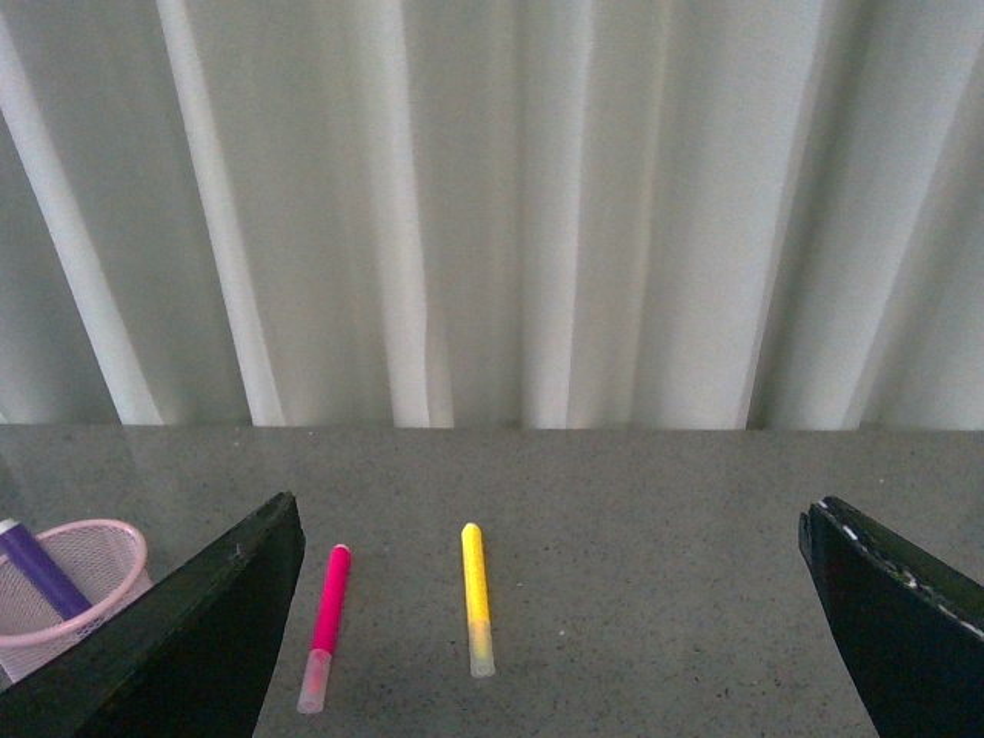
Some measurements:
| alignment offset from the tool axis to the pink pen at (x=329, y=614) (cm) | 12.2 to the left; 28.5 down |
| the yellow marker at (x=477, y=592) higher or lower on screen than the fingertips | lower |
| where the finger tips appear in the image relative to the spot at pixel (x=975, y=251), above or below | below |
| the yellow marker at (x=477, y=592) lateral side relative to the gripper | left |
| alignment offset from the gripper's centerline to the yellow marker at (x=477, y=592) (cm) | 2.0 to the left; 28.2 down |
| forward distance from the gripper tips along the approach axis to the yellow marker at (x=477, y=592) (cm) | 22.5 |
